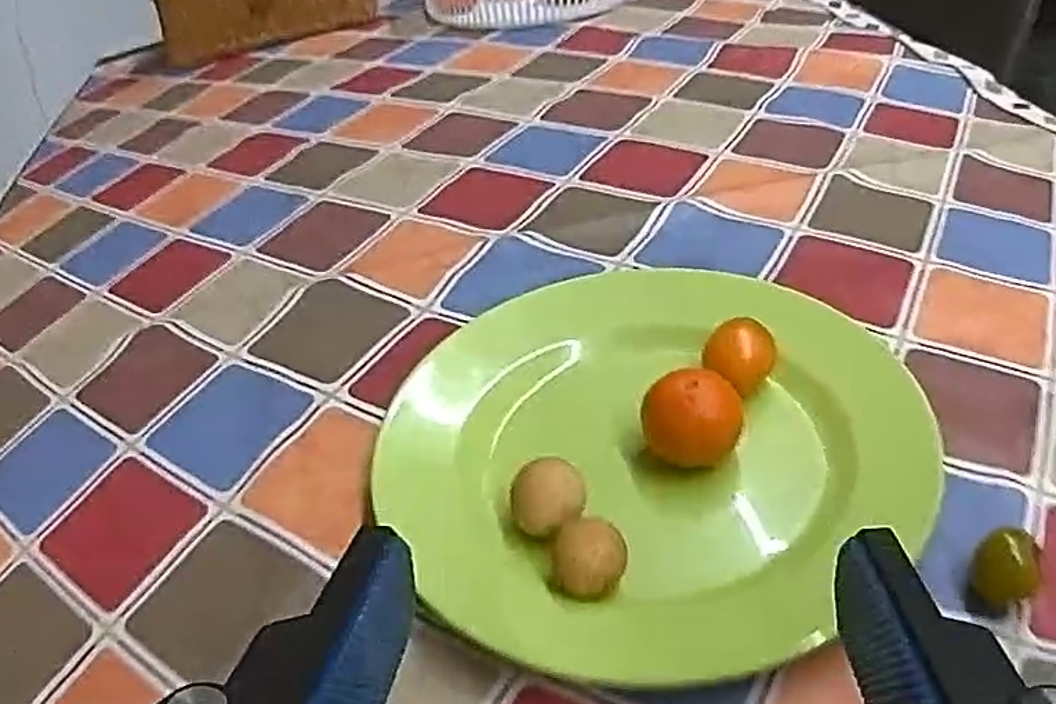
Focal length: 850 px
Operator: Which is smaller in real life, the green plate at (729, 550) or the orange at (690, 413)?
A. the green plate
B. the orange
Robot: B
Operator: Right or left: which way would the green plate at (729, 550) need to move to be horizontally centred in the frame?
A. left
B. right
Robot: A
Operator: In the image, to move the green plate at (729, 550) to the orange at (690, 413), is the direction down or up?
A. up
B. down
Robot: A
